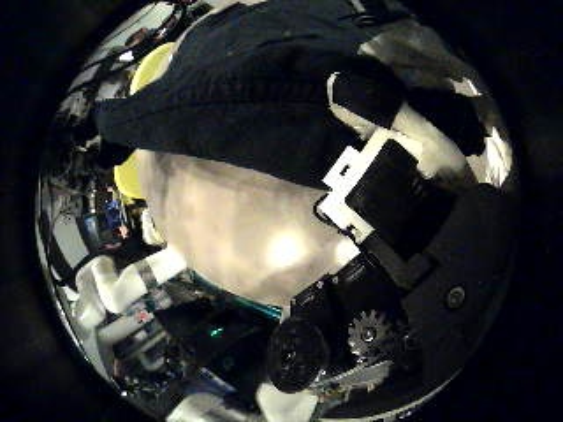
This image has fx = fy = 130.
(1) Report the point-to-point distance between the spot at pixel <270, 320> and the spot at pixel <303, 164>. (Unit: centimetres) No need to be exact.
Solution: 39 centimeters
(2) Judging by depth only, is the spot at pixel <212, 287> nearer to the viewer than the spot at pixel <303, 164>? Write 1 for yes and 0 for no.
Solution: 0
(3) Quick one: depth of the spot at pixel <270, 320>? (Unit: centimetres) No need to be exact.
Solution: 29 centimeters
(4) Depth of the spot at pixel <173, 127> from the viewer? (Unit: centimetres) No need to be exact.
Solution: 17 centimeters
